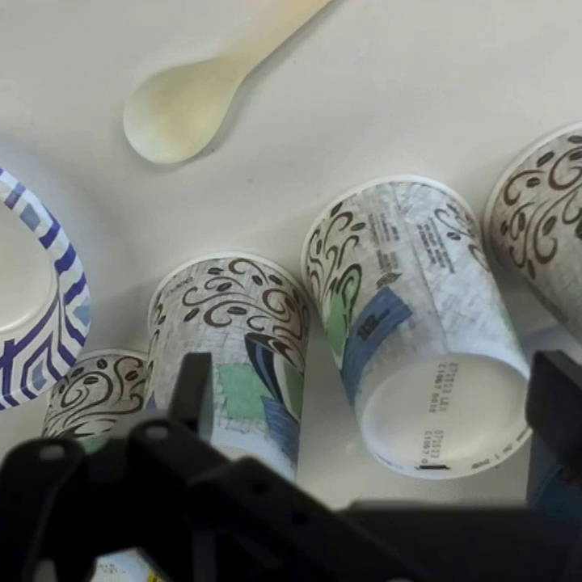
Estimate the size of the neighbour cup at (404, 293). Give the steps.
True span ~ 13.2 cm
Edges: (366, 184), (469, 474)
Span in the image = sqrt((469 - 366)**2 + (474 - 184)**2) = 308 px
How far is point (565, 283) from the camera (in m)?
0.226
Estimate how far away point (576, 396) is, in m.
0.136
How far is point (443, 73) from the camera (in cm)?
24.7
